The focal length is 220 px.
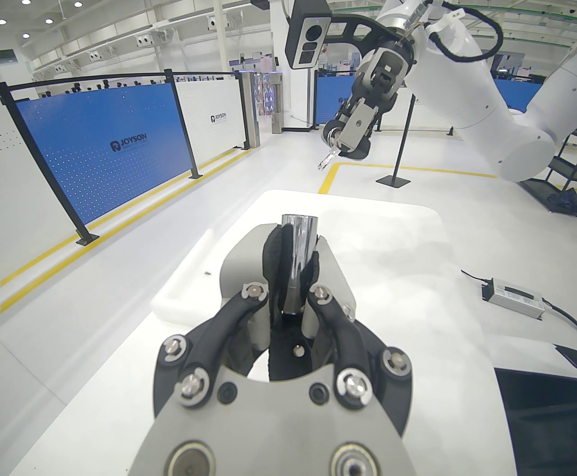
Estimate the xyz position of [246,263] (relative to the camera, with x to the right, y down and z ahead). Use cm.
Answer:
(-1.2, 0.9, 9.0)

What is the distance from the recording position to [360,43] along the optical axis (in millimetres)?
252

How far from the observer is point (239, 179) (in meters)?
2.759

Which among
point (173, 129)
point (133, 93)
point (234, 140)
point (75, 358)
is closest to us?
point (75, 358)

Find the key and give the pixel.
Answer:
(328,157)

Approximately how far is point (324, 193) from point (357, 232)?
1784 millimetres

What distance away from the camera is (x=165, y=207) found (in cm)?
223.1

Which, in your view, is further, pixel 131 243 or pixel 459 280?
pixel 131 243

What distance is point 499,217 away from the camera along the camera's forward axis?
5.740 feet

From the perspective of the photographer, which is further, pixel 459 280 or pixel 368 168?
pixel 368 168

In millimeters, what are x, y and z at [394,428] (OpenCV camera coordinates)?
(30, 47, 51)

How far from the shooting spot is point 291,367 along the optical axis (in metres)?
0.106

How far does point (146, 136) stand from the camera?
2.129 m

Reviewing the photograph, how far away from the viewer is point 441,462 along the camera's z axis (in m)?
0.226

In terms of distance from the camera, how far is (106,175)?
1858 mm

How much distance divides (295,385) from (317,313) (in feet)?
0.095

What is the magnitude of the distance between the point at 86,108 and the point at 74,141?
0.289 meters

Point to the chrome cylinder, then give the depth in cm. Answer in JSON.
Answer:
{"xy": [297, 235], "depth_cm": 10.6}

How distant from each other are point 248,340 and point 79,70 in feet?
26.518
